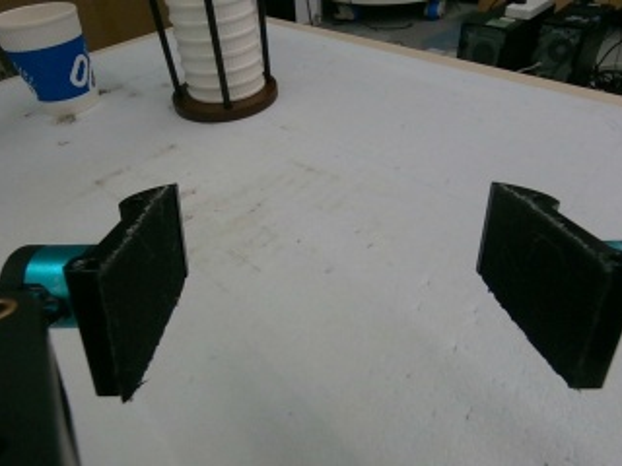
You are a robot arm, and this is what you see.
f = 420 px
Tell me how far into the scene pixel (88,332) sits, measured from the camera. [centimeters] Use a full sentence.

Pixel (88,332) appears at a camera distance of 7 centimeters.

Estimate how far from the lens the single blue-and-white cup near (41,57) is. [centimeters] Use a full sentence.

Measured from the camera, the single blue-and-white cup near (41,57) is 38 centimeters away.

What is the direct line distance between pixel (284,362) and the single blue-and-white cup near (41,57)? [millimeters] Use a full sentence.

Pixel (284,362) and the single blue-and-white cup near (41,57) are 374 millimeters apart.

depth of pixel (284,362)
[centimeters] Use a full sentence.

Relative to the camera, pixel (284,362) sits at a depth of 20 centimeters.

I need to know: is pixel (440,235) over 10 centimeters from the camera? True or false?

True

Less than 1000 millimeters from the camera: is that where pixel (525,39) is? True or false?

False

